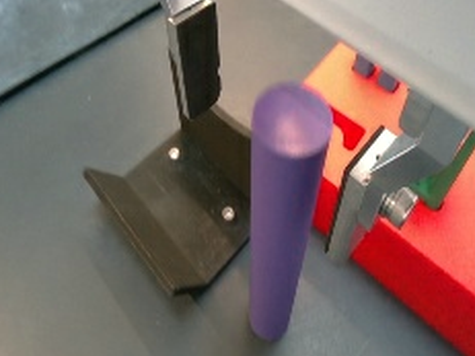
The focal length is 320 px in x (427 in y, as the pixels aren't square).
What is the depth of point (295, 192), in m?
0.131
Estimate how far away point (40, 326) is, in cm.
24.5
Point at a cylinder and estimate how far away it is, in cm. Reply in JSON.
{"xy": [290, 122], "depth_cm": 12.4}
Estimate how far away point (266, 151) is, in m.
0.122
